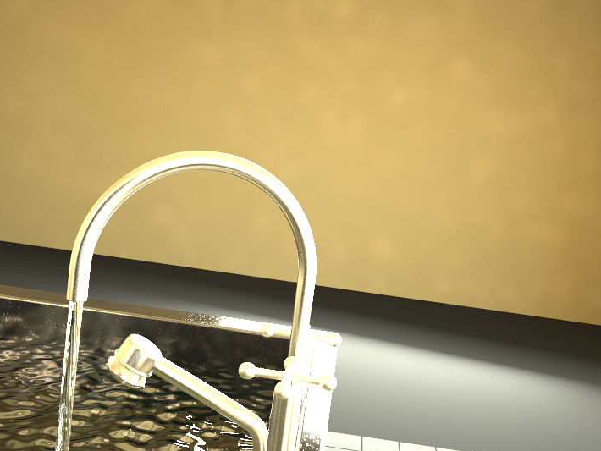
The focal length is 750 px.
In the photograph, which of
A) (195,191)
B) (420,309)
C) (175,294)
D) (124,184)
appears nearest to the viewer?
(124,184)

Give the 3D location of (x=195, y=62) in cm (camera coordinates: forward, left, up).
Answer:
(595, 83, 129)

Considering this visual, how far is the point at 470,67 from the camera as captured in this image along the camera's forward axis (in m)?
5.78

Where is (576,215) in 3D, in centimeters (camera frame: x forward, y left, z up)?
(584, -218, 8)

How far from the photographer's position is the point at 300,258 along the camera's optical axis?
0.83m

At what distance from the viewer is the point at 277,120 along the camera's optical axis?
19.5 feet

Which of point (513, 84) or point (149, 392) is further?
point (513, 84)

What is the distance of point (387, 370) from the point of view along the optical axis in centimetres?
410

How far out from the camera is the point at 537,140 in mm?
5804

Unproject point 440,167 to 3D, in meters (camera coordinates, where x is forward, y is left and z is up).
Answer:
(5.89, -1.11, 0.46)

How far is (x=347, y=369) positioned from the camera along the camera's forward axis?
403 cm

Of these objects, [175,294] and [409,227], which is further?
[409,227]

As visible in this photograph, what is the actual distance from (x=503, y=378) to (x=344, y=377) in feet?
3.18

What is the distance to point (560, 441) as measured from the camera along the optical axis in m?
3.37

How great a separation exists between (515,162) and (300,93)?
1.78 metres

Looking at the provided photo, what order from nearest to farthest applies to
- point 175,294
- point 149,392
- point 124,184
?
point 124,184 < point 149,392 < point 175,294

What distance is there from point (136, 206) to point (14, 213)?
39.9 inches

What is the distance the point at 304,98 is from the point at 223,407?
5138 mm

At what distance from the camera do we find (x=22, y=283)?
499cm

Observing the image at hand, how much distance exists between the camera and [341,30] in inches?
230

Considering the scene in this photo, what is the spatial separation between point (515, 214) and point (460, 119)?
34.1 inches

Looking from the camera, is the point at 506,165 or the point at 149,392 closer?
the point at 149,392

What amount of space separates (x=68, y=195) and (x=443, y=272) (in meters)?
3.09
